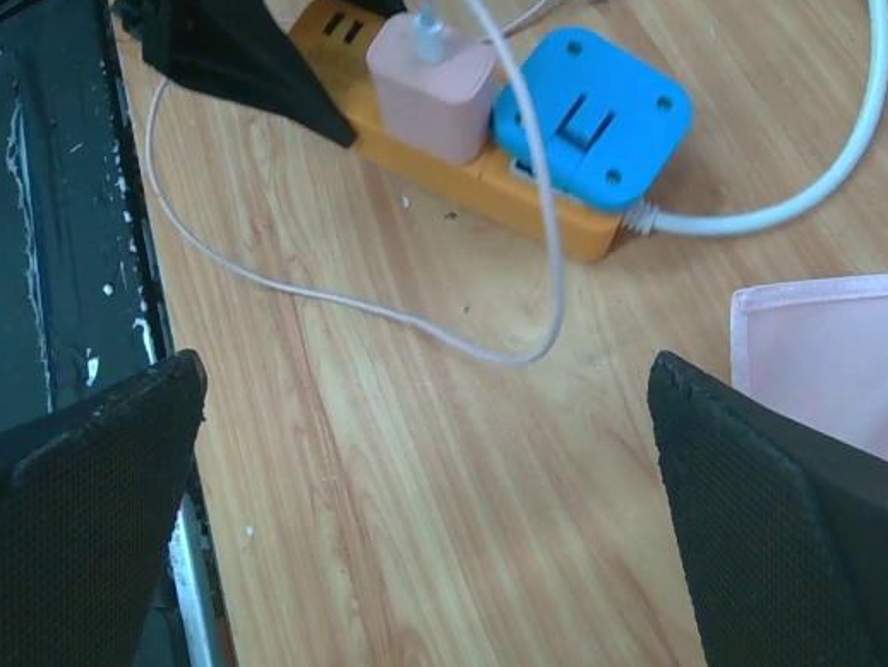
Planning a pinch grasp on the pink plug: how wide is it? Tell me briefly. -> Roughly 4.5 centimetres.
